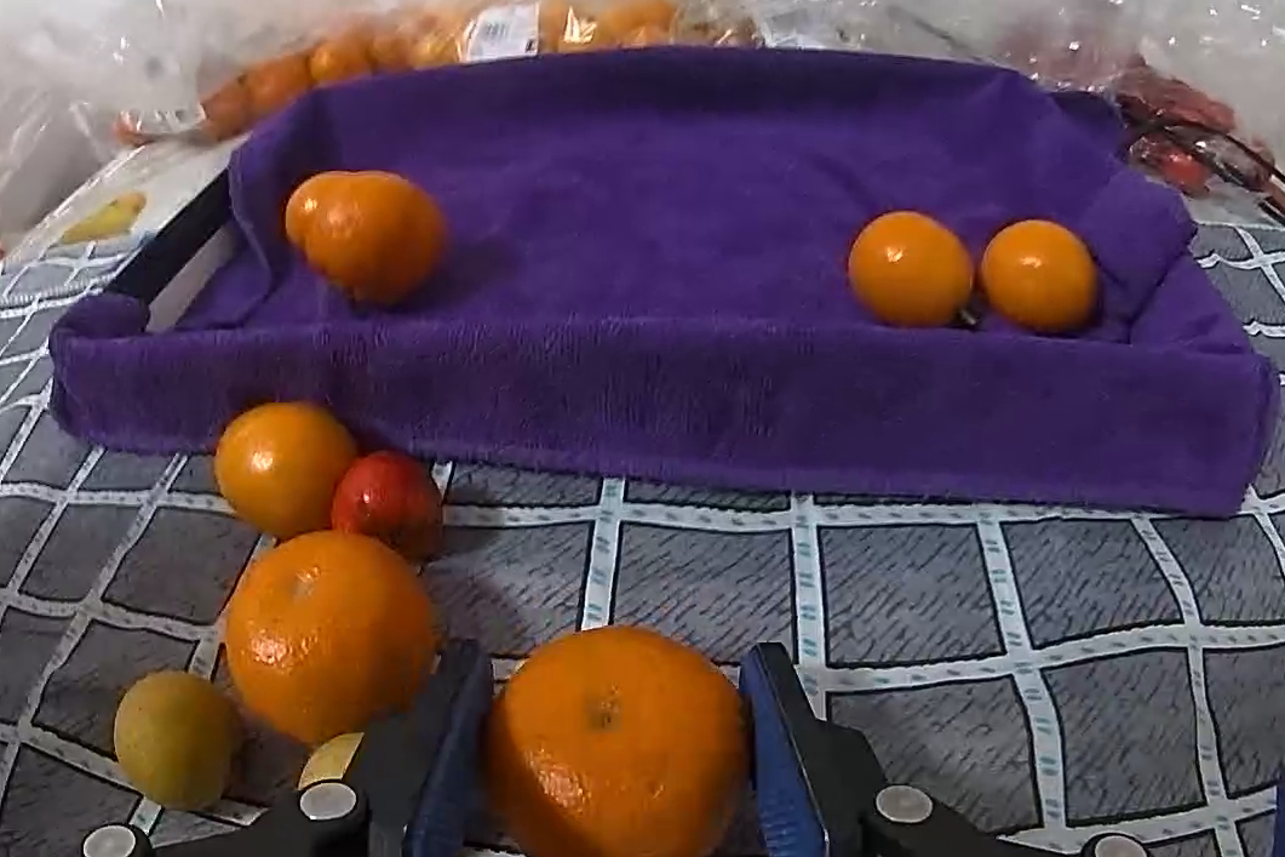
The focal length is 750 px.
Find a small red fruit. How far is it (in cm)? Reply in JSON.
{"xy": [385, 502], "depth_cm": 14.8}
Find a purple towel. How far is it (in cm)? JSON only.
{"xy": [664, 326], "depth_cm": 14.6}
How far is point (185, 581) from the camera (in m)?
0.158
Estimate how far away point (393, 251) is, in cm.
20.0
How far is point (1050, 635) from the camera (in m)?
0.128
